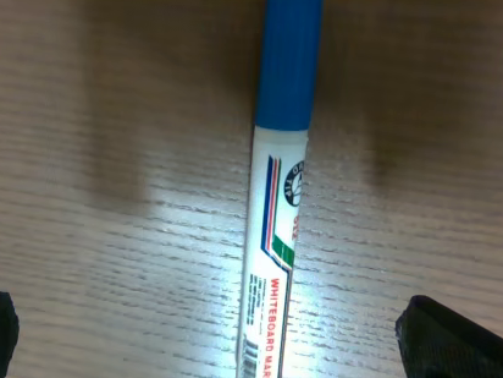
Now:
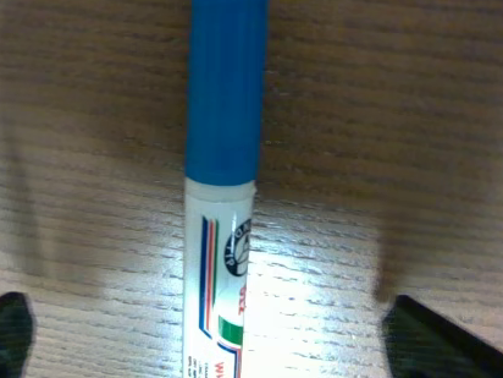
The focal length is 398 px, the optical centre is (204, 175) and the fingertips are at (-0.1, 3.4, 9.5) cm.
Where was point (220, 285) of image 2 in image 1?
[280, 213]
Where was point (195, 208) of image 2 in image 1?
[263, 149]
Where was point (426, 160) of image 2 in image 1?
[439, 123]
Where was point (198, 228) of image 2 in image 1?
[265, 164]
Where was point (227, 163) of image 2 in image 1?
[288, 115]
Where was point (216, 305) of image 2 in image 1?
[276, 229]
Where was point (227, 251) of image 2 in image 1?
[286, 184]
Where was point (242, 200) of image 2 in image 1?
[299, 143]
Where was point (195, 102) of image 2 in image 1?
[267, 69]
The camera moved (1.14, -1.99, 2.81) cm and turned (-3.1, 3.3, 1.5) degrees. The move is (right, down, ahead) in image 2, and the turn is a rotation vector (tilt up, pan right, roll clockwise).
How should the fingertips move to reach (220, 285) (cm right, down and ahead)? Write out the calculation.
In image 1: (280, 213)
Lens distortion: small
Without the rotation = (280, 213) rotated by (3.1, -3.3, -1.5) degrees = (257, 189)
Shift in y = 189 - 285 = -96 px
Pixels from centre = 189 - 175 = 14 px
Depth = (focal length * move down - pixels from centre * move ahead) / shift = (398 * (-1.99) - 14 * 2.81) / (-96) = (-792.02 - 39.34) / (-96) = -831.36 / (-96) = 8.7 cm
Right of the camera = (x - centre x) * depth / focal length = (220 - 204) * 8.7 / 398 = 0.3 cm
Down from the camera = (y - centre y) * depth / focal length = (285 - 175) * 8.7 / 398 = 2.4 cm
From the fingertips = (right, down, depth) - fingertips = (0.3, 2.4, 8.7) - (-0.1, 3.4, 9.5) = (0.4, -1.0, -0.8) cm
Is that point where the fingertips would close? maybe
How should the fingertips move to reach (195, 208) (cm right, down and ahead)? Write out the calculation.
In image 1: (263, 149)
Lens distortion: small
Without the rotation = (263, 149) rotated by (3.1, -3.3, -1.5) degrees = (239, 126)
Shift in y = 126 - 208 = -82 px
Pixels from centre = 126 - 175 = -49 px
Depth = (focal length * move down - pixels from centre * move ahead) / shift = (398 * (-1.99) - (-49) * 2.81) / (-82) = (-792.02 - (-137.69)) / (-82) = -654.33 / (-82) = 8.0 cm
Right of the camera = (x - centre x) * depth / focal length = (195 - 204) * 8.0 / 398 = -0.2 cm
Down from the camera = (y - centre y) * depth / focal length = (208 - 175) * 8.0 / 398 = 0.7 cm
From the fingertips = (right, down, depth) - fingertips = (-0.2, 0.7, 8.0) - (-0.1, 3.4, 9.5) = (-0.1, -2.7, -1.5) cm
Is that point where the fingertips would close? no
